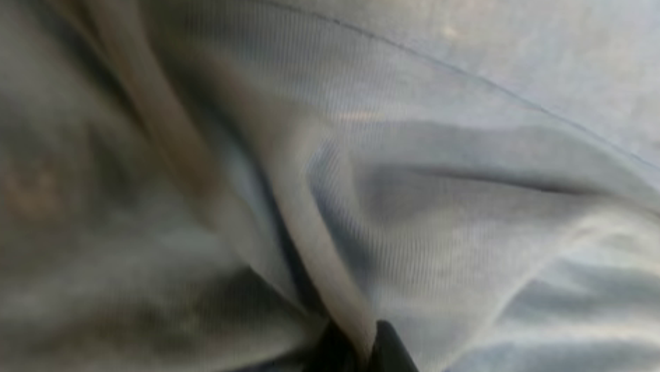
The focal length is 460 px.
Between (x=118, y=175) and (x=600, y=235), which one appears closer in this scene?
(x=118, y=175)

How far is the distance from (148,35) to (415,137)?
0.06 m

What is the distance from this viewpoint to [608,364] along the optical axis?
133 mm

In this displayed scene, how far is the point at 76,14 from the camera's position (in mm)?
92

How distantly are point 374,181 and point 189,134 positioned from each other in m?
0.04

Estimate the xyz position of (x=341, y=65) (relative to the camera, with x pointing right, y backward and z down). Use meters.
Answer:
(0.003, -0.103, -0.028)

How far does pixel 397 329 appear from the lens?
123 millimetres

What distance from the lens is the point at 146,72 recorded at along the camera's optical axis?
0.318 ft

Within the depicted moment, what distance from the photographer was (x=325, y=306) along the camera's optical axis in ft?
0.37

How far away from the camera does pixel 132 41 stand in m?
0.10

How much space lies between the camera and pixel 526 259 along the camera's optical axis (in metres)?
0.12

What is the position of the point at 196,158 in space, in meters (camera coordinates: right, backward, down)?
(-0.029, -0.103, -0.006)

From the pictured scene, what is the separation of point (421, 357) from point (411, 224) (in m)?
0.04

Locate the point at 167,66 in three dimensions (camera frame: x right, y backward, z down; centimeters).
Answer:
(-3.4, -9.8, -2.5)

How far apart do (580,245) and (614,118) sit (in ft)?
0.12

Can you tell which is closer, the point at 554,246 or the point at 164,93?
the point at 164,93

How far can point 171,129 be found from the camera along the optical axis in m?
0.10

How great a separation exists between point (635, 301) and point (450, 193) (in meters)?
0.07

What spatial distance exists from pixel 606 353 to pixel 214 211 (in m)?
0.12

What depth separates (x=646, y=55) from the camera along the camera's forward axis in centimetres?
11.4
